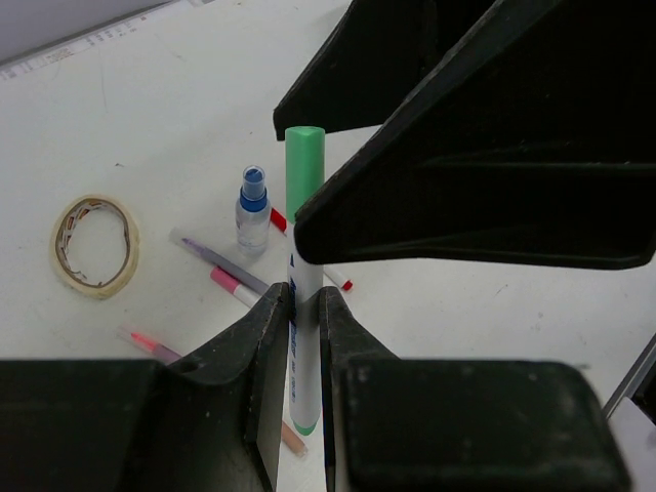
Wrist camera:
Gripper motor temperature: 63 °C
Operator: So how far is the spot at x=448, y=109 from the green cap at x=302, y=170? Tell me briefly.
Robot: That's roughly 53 millimeters.
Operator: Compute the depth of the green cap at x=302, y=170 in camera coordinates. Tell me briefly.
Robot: 122 millimeters or so.
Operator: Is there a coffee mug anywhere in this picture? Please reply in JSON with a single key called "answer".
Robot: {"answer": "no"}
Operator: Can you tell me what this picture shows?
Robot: Black gripper jaws are around a white and green marker-like object above a white table with a roll of tape, a small clear bottle and several pens or markers.
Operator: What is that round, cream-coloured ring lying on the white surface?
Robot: A roll of tape
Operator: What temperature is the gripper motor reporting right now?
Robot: The gripper motor is reporting 63 °C.
